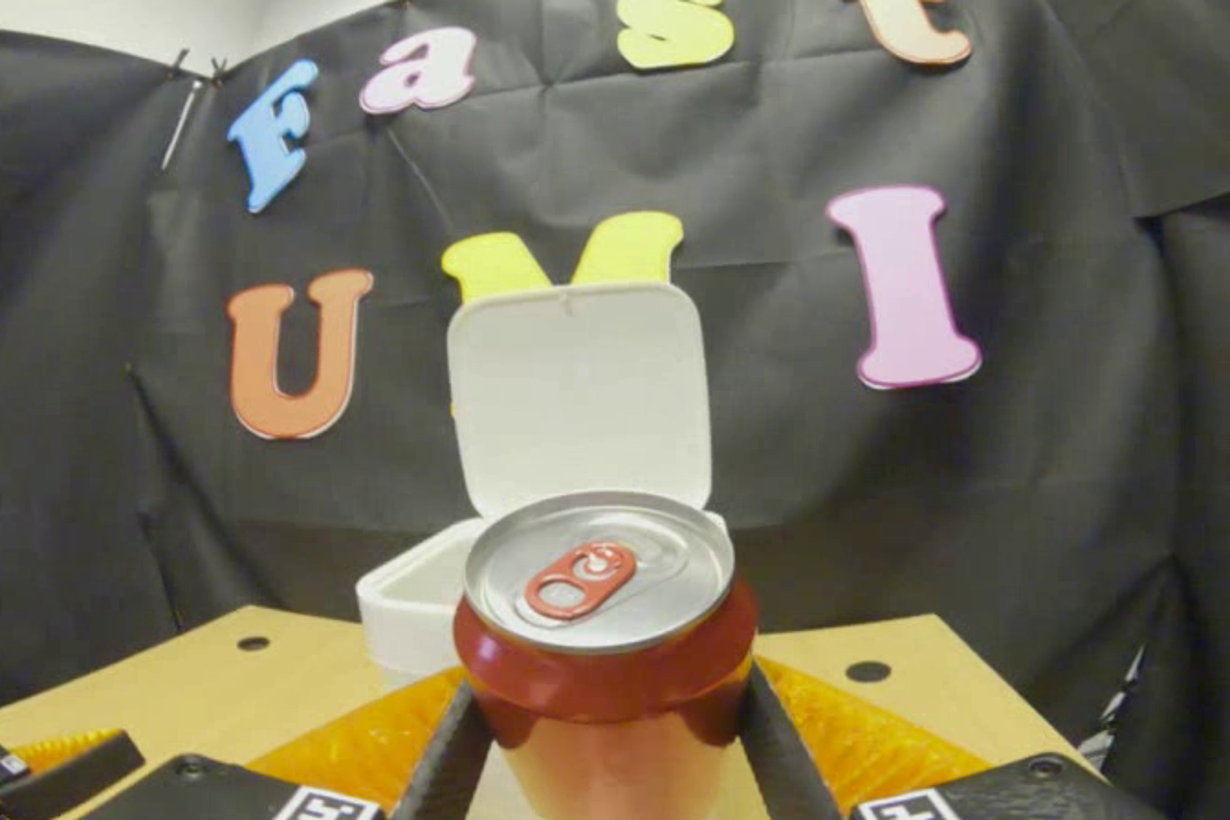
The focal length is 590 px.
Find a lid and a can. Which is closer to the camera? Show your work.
Lid: pixel (572, 356), depth ≈ 41.8 cm
Can: pixel (605, 613), depth ≈ 9.9 cm
Depths: 9.9 < 41.8
Closer to the camera: can
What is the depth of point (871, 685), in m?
0.557
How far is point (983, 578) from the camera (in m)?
0.668
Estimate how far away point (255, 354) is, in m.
0.870
